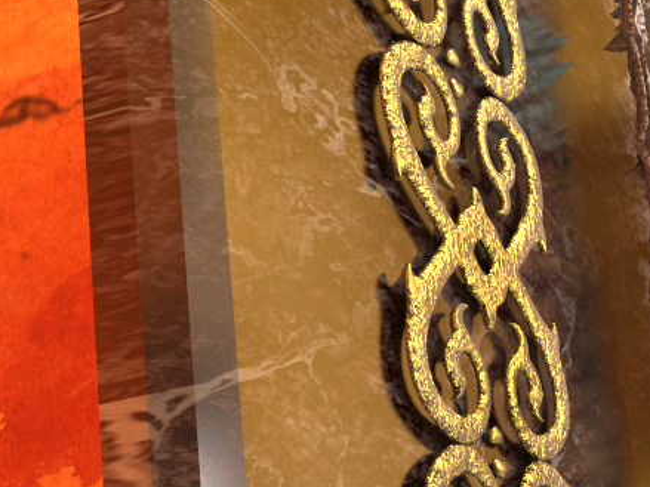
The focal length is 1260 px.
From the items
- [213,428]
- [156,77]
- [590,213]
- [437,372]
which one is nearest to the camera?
[213,428]

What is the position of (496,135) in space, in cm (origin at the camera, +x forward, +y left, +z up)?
(121, -15, 10)

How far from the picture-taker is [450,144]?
1101mm

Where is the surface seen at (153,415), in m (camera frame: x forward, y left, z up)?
(0.79, 0.10, -0.10)

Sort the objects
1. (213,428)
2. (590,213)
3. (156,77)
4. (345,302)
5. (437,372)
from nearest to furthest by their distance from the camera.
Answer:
(213,428) → (156,77) → (345,302) → (437,372) → (590,213)

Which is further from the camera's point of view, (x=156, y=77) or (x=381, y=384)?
(x=381, y=384)

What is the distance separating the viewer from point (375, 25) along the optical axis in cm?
109

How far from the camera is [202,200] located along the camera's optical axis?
0.86 meters

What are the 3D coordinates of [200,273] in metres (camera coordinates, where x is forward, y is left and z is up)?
(0.84, 0.07, -0.02)

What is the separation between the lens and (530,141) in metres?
1.26

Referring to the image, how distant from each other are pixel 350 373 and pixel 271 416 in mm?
95

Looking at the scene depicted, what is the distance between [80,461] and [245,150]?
0.76 ft

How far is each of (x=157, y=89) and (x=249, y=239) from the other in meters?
0.11

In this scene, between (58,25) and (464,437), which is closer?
(58,25)

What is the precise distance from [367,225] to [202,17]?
19 centimetres

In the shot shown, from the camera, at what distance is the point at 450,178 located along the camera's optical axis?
111 cm

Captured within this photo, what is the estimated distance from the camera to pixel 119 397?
2.64ft

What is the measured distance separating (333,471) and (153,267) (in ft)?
0.58

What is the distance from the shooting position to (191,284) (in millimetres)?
829

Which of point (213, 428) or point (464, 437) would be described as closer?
point (213, 428)

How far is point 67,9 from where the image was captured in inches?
36.0

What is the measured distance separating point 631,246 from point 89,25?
693 millimetres

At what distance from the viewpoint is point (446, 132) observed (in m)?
1.13
